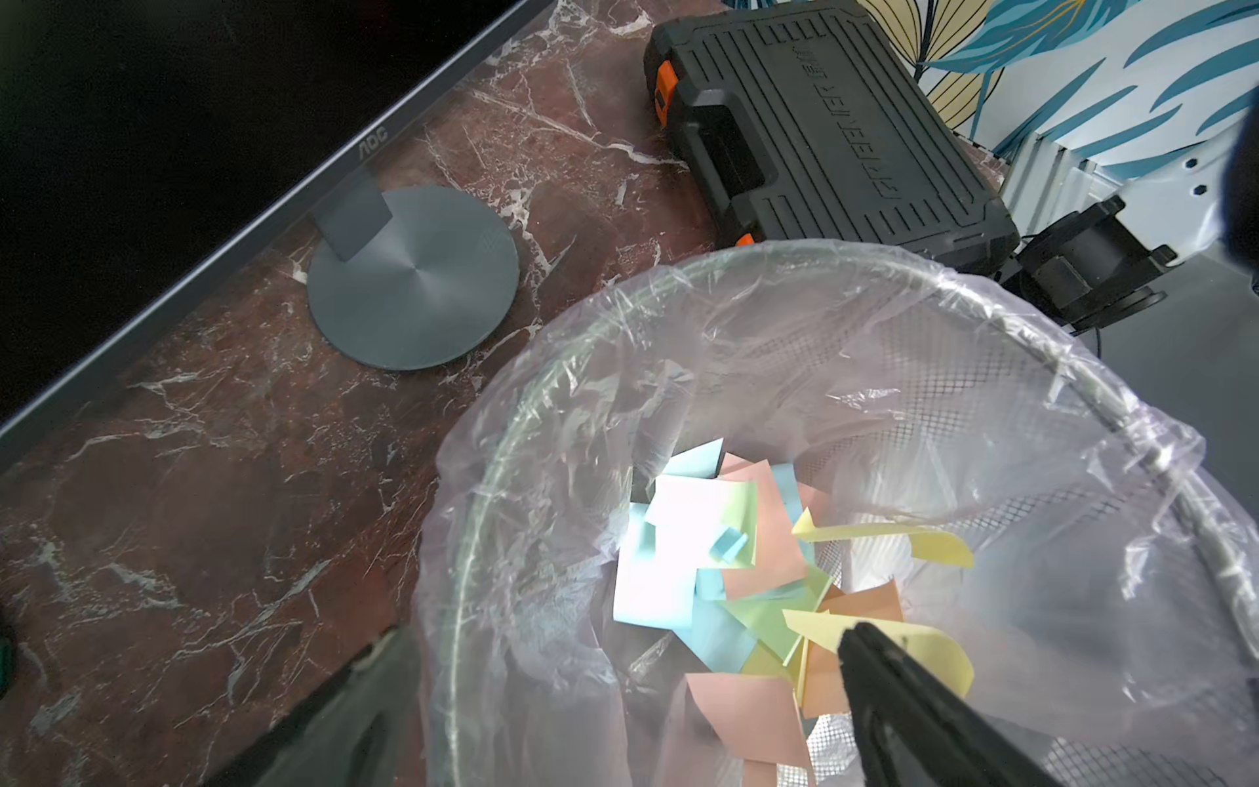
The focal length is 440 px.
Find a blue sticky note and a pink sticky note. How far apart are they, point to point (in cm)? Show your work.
Blue sticky note: pixel (719, 641), depth: about 27.6 cm
Pink sticky note: pixel (780, 566), depth: about 26.4 cm
Gap across the image: about 5.9 cm
Depth gap = 27.6 - 26.4 = 1.2 cm
Straight-line distance = sqrt(gap across the image^2 + depth gap^2) = sqrt(5.9^2 + 1.2^2) = 6.0 cm
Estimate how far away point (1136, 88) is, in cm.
52.0
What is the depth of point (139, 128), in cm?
18.3
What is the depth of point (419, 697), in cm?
10.6
